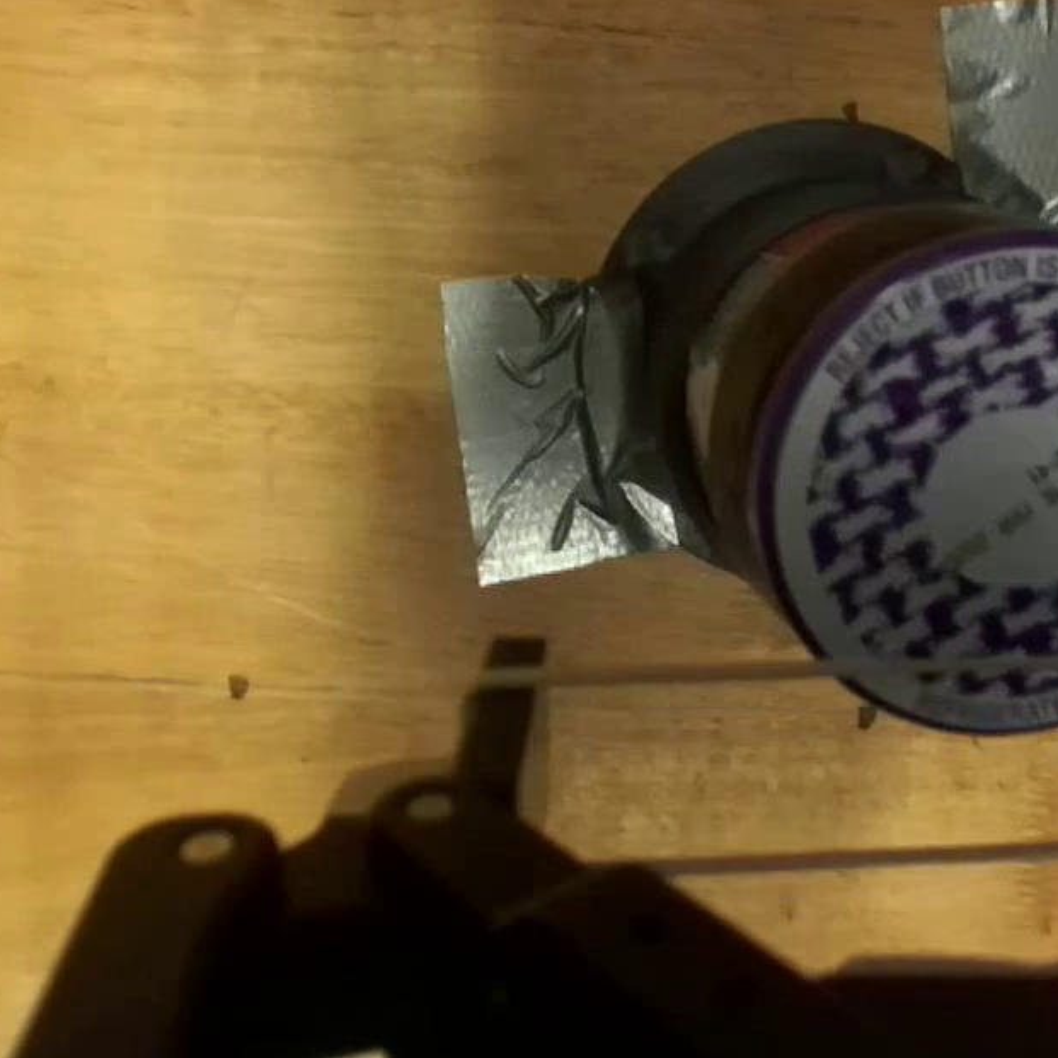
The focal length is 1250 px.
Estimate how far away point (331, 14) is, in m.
0.262
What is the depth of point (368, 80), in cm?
26.5
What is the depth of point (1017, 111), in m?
0.272
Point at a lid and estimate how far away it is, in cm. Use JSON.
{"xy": [1009, 448], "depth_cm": 15.8}
